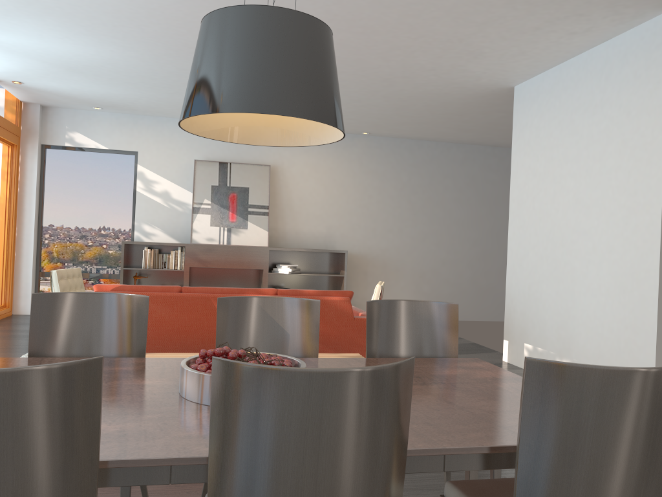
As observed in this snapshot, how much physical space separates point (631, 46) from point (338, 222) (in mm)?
5636

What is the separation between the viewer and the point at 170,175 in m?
9.12

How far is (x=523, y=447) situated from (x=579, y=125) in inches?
184

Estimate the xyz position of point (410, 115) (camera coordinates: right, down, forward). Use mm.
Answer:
(1137, -1835, 8230)

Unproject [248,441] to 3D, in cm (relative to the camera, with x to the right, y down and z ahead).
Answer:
(-17, 42, 121)

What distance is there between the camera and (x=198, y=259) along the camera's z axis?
337 inches

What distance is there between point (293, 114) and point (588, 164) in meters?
4.32

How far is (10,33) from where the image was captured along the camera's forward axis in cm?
557

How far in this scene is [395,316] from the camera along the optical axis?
2873 mm

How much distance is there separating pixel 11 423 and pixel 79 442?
15 cm

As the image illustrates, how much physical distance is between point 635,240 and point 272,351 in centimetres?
339

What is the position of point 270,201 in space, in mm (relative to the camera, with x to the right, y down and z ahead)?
(-998, -692, 9469)

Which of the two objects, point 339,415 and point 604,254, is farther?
point 604,254

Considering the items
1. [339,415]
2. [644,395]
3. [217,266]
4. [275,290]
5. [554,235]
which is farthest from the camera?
[217,266]

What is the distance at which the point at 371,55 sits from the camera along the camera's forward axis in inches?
227

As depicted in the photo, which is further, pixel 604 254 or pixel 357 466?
pixel 604 254

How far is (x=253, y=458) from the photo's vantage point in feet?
3.98

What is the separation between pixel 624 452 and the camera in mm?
1372

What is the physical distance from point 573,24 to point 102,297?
4276mm

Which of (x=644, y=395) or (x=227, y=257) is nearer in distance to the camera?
(x=644, y=395)

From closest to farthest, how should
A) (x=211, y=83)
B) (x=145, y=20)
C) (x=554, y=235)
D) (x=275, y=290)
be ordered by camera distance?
1. (x=211, y=83)
2. (x=275, y=290)
3. (x=145, y=20)
4. (x=554, y=235)

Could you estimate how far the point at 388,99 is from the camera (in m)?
7.43

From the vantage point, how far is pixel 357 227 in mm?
9798
